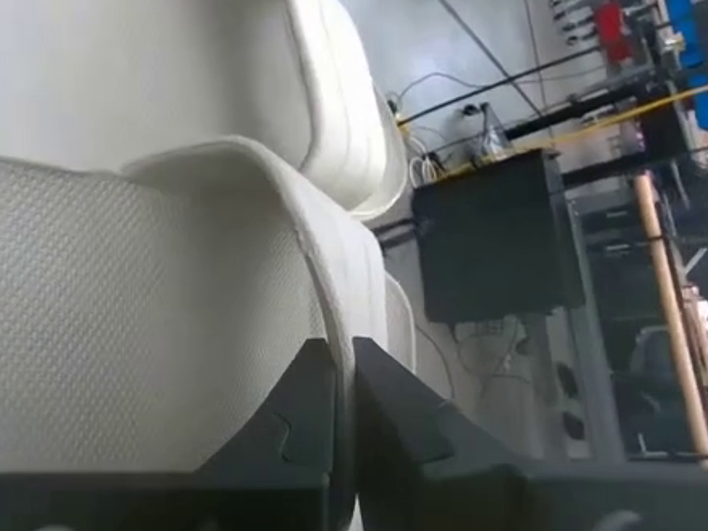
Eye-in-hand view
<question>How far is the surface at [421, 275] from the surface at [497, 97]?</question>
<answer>Approximately 1.60 m</answer>
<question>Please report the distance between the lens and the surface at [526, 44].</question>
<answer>Approximately 4.26 m</answer>
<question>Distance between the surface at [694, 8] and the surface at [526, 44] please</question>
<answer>Approximately 1.86 m</answer>
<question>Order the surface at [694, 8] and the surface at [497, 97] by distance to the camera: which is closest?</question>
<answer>The surface at [694, 8]</answer>
